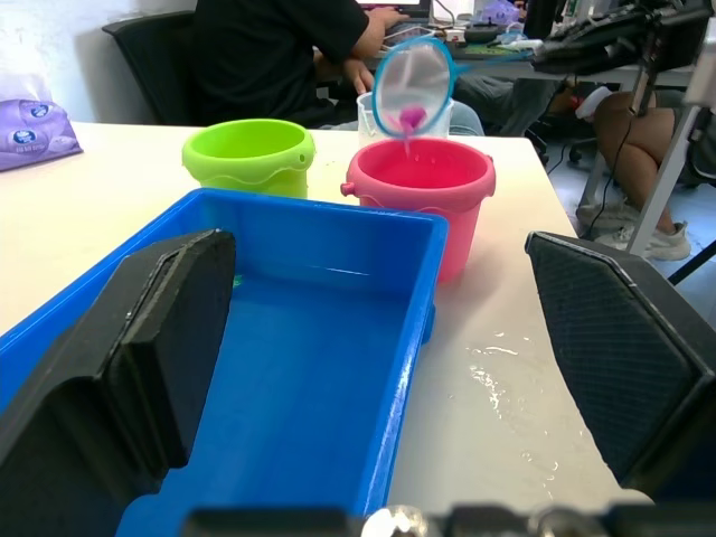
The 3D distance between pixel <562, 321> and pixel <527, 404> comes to 200 mm.
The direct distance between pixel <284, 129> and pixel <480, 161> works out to 184 mm.
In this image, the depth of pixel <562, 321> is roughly 85 mm.
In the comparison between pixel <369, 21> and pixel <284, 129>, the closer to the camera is pixel <284, 129>.
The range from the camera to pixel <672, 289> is 67 mm.
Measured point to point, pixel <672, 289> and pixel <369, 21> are 1073 mm apart.
